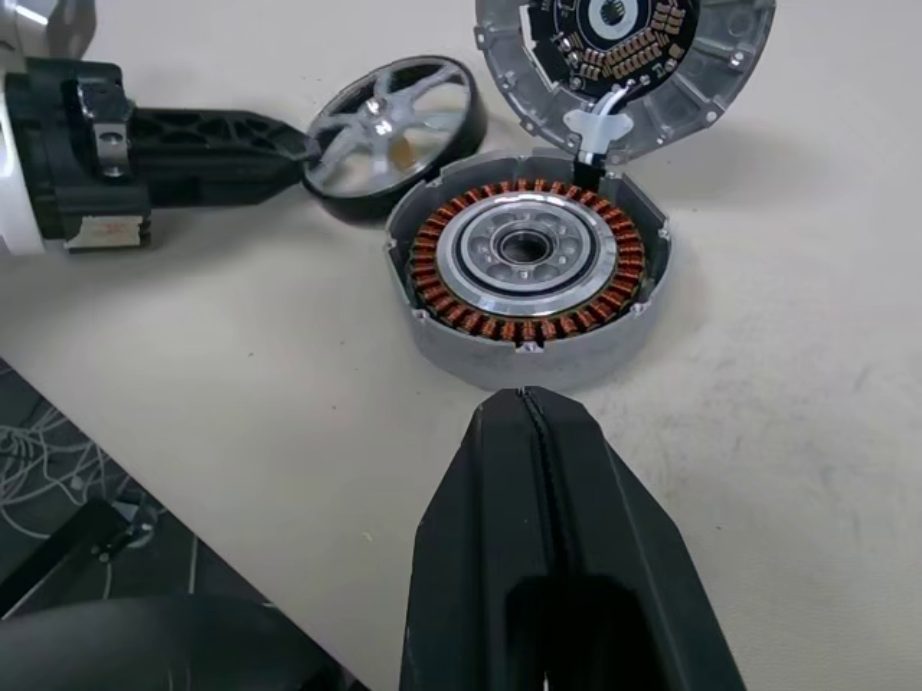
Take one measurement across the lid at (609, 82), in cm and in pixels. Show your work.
Real span ≈ 8.3 cm
Edges: (497, 82), (745, 82)
Span in pixels = 745 − 497 = 248 px
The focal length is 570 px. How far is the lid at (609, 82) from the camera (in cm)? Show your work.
Distance = focal length × real span / span in pixels = 570 × 8.3 / 248 = 19.1 cm
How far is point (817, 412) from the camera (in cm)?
17.1
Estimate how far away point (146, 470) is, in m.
0.18
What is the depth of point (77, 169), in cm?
20.0
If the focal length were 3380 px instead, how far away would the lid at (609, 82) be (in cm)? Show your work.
Distance = focal length × real span / span in pixels = 3380 × 8.3 / 248 = 113.1 cm
